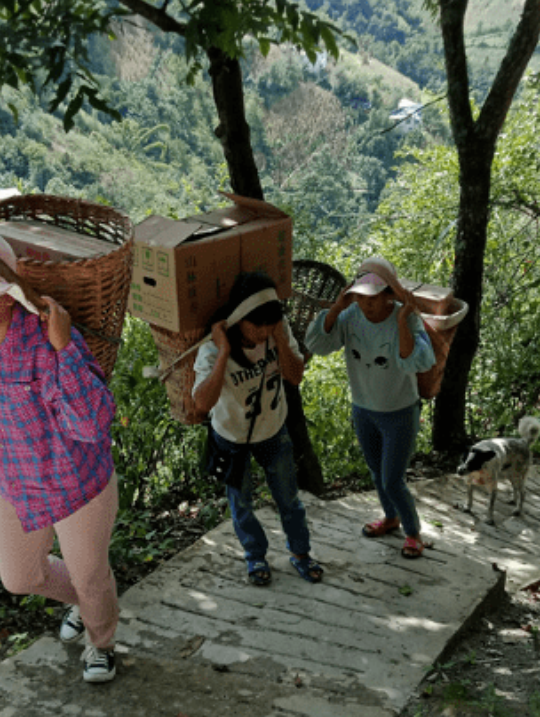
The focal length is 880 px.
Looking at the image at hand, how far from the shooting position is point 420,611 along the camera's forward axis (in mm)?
4530

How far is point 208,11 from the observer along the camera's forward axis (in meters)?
4.29

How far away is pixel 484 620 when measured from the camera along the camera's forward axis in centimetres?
475

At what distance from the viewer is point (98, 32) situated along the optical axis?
4.62 m

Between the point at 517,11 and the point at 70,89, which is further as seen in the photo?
the point at 517,11

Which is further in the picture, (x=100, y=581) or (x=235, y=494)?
(x=235, y=494)

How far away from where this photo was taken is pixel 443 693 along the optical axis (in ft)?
12.7

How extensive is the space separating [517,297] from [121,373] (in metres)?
5.21

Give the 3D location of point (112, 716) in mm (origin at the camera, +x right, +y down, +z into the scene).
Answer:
(-675, 1538, 3638)

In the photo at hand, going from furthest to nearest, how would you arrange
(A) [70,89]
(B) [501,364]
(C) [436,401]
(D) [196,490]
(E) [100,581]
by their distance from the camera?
1. (B) [501,364]
2. (C) [436,401]
3. (D) [196,490]
4. (A) [70,89]
5. (E) [100,581]

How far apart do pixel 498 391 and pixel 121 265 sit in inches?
255

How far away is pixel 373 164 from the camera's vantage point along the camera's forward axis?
51.0 feet

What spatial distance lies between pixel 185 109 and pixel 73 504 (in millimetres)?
11869

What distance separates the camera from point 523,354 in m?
9.21

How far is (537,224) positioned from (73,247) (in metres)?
7.09

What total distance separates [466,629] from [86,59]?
3445 millimetres

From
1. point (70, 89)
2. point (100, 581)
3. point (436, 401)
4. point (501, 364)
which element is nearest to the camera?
point (100, 581)

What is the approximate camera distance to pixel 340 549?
5221 mm

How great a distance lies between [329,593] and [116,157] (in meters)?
11.3

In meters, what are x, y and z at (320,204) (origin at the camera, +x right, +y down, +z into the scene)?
(0.70, -2.12, 12.63)

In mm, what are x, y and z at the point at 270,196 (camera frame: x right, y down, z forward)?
(3, -1825, 10238)

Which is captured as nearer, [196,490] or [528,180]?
[196,490]

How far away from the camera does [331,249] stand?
11.0m
